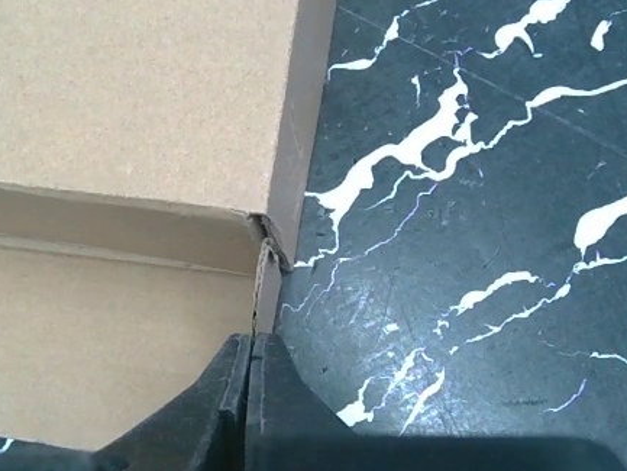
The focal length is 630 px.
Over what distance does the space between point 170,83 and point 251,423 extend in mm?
87

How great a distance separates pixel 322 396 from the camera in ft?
0.62

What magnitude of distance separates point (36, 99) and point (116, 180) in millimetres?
29

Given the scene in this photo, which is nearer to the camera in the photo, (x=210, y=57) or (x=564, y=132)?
(x=210, y=57)

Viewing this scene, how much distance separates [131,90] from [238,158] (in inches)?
1.20

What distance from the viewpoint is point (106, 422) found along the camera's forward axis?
0.18m

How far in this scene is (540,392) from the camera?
0.19 metres

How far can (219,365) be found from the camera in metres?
0.12

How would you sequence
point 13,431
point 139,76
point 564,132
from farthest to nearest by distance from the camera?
1. point 564,132
2. point 13,431
3. point 139,76

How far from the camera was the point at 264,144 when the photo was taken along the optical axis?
0.463ft

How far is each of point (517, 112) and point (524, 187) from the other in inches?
1.02

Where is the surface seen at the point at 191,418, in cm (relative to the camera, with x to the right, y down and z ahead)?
(-1.8, 2.7, 8.9)

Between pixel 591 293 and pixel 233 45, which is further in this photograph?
pixel 591 293

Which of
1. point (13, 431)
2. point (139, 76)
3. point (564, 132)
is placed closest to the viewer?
point (139, 76)

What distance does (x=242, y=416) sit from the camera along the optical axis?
95mm

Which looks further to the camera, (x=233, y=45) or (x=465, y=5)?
(x=465, y=5)

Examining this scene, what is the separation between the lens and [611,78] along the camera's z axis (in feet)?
0.69

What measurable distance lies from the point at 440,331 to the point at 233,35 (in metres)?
0.10

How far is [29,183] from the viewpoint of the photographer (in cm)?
14.1

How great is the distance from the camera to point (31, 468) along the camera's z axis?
3.2cm

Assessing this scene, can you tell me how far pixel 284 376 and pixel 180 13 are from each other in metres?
0.09

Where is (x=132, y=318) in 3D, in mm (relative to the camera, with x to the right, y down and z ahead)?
(-55, 25, 188)

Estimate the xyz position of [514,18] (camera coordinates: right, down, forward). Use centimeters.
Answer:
(6.8, -7.3, 22.0)
